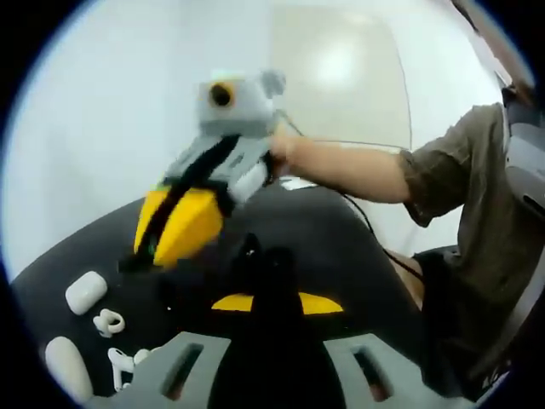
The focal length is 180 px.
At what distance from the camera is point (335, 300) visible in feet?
0.405

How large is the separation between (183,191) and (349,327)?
13.5 cm

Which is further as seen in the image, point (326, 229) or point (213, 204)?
point (326, 229)

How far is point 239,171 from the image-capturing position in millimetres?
120

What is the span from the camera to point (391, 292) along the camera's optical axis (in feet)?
0.391

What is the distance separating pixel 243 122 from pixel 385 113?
72.5 cm

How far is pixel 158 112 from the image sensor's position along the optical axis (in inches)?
23.26

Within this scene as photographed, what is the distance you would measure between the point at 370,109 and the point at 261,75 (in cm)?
67.2

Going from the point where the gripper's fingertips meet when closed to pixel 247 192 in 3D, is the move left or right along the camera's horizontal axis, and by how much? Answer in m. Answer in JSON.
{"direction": "left", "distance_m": 0.020}

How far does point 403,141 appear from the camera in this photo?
61.2 centimetres

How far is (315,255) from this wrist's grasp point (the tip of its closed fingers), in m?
0.078

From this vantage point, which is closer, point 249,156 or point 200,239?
point 200,239

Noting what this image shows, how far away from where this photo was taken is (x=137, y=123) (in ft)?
1.591

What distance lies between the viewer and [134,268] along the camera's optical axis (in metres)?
0.074

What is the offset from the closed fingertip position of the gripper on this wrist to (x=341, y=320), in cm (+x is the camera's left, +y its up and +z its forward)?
(-3.0, 0.1, -5.9)

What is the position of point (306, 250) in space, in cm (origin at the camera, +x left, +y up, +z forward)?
(-3.1, -4.6, 20.1)

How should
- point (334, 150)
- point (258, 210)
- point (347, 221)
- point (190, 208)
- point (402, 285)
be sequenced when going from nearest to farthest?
point (190, 208) < point (402, 285) < point (334, 150) < point (347, 221) < point (258, 210)

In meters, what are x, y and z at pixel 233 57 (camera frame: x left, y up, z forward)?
(0.196, 0.648, 0.547)

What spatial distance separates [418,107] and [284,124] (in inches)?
25.49

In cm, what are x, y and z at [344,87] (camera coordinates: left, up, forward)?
(-26.0, 48.9, 56.8)

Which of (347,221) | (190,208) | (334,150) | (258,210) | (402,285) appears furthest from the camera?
(258,210)

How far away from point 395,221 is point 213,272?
833mm

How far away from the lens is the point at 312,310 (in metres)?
0.078

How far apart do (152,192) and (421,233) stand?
106.9 centimetres

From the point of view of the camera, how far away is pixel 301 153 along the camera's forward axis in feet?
0.714

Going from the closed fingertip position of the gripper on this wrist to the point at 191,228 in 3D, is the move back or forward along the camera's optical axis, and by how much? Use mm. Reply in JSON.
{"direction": "back", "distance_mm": 32}

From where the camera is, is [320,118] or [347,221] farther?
[320,118]
